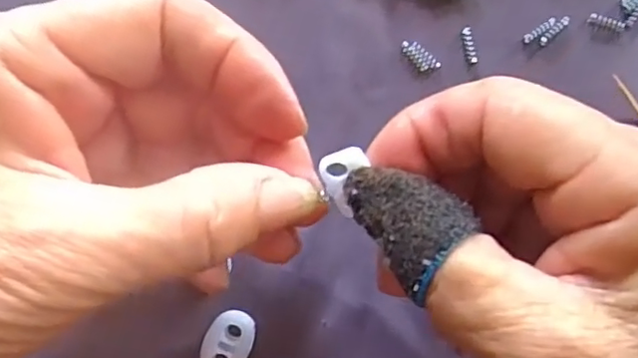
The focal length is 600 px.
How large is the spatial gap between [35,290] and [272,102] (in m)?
0.06

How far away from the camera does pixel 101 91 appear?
0.14 m

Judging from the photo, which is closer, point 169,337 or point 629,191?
point 629,191

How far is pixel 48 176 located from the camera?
0.427 feet

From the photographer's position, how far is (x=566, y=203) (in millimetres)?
121

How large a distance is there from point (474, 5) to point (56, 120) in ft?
0.43

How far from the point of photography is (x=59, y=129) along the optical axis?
0.13 meters

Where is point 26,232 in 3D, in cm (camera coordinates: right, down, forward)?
(-5.5, 1.0, 11.9)

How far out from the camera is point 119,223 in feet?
0.41

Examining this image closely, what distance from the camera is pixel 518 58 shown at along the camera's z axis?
194mm

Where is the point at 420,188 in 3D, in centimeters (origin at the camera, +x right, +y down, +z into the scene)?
(2.3, 0.2, 13.3)

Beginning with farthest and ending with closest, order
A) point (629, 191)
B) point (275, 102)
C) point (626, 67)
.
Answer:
point (626, 67), point (275, 102), point (629, 191)

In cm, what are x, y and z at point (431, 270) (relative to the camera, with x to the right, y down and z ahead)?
(2.3, 1.9, 12.4)

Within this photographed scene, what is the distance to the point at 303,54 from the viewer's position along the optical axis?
0.19m

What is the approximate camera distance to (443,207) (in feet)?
0.42

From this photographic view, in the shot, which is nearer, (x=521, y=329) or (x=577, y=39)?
(x=521, y=329)

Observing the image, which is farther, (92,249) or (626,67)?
(626,67)

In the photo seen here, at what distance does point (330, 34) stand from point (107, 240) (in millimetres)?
103

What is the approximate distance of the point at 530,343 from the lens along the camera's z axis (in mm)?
116

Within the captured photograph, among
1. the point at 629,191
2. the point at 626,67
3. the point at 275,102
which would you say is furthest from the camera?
the point at 626,67

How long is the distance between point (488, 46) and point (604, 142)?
8.2 centimetres

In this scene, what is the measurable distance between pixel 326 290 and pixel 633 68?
126mm

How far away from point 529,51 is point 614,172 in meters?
0.09
